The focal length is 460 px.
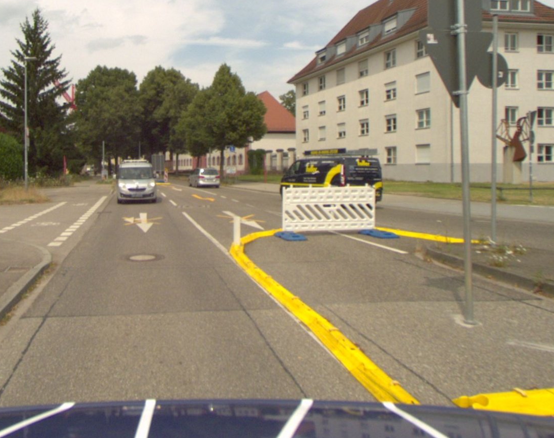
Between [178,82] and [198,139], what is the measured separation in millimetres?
23307

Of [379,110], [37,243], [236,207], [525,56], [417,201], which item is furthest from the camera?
[379,110]

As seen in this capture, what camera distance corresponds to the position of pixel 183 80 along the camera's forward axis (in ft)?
196

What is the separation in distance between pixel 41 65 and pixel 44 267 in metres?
45.2

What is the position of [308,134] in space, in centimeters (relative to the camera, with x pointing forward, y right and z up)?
(5577, 302, 982)

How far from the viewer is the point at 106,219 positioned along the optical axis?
14.3 metres

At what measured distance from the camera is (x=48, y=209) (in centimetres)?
1740

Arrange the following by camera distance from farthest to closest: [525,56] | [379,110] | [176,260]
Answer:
1. [379,110]
2. [525,56]
3. [176,260]

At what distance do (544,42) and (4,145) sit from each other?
149ft

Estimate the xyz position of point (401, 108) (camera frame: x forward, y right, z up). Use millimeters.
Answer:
(40968, 9409, 9070)

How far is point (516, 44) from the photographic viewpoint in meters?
38.7

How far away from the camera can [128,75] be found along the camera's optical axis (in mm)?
70304

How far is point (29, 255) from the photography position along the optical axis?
8.09 metres

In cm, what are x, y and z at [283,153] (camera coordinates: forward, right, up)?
(6262, 30, 849)

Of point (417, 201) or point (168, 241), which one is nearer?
point (168, 241)

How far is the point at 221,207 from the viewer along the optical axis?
61.1 ft

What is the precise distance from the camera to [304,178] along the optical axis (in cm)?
2021

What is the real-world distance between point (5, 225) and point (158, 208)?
653 centimetres

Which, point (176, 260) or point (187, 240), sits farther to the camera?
point (187, 240)

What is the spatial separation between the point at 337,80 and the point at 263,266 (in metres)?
44.1

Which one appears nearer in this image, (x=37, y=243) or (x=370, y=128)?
(x=37, y=243)

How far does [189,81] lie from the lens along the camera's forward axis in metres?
69.5

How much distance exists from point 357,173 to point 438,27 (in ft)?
42.1
